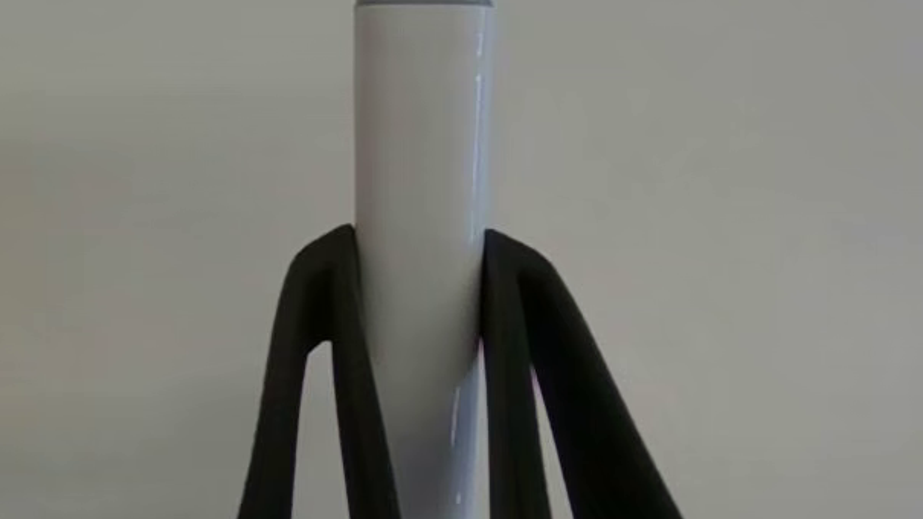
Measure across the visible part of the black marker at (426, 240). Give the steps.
Actual size ≈ 1.4 cm
Endpoints: (359, 239), (482, 241)
Apparent size = √((482 - 359)² + (241 - 239)²) = 123 px
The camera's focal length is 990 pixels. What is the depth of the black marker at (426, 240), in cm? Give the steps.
Depth = focal length × actual size / apparent size = 990 × 1.4 / 123 = 11.3 cm
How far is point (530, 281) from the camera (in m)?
0.111
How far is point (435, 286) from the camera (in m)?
0.113
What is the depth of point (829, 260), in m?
0.222
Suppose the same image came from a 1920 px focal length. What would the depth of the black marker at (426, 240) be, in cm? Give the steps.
Depth = focal length × actual size / apparent size = 1920 × 1.4 / 123 = 21.9 cm
